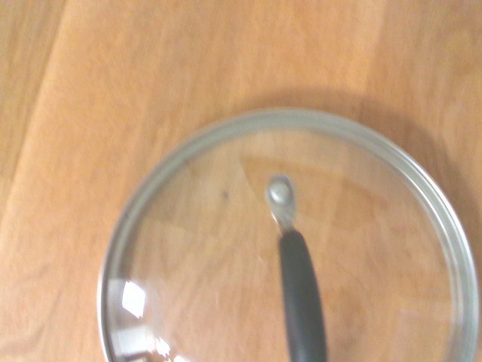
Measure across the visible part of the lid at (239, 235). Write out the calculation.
True size ≈ 17.0 cm
Edge pixels: (113, 235), (464, 235)
Size in pixels = 464 - 113 = 351 px
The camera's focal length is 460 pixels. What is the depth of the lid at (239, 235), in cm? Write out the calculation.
Depth = focal length · true size / size in pixels = 460 · 17.0 / 351 = 22.3 cm
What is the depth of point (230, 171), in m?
0.229
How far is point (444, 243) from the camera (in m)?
0.224
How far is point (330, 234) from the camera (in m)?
0.226
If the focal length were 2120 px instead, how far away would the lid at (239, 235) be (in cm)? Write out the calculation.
Depth = focal length · true size / size in pixels = 2120 · 17.0 / 351 = 102.7 cm
